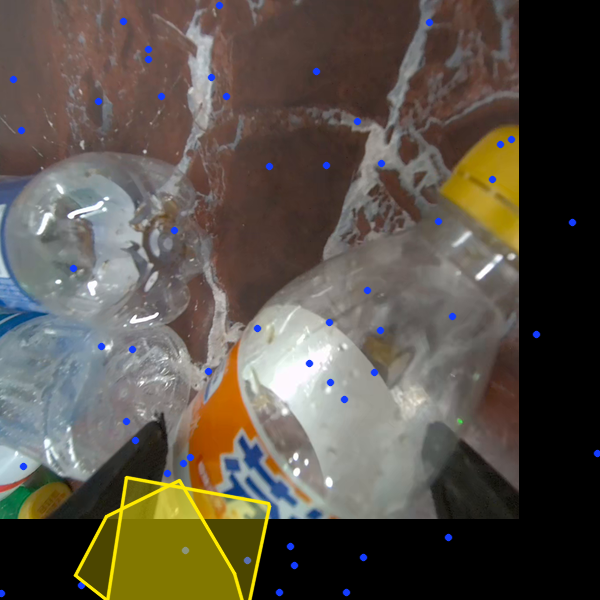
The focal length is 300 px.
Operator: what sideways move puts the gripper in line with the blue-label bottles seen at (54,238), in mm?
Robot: Roughly 74 millimeters to the left for the blue-label bottles seen at (54,238).
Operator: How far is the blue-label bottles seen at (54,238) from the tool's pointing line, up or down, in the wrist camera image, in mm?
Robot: 53 millimeters up relative to the gripper axis.
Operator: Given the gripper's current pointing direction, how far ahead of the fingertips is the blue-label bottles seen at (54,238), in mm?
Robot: The blue-label bottles seen at (54,238): 27 millimeters.
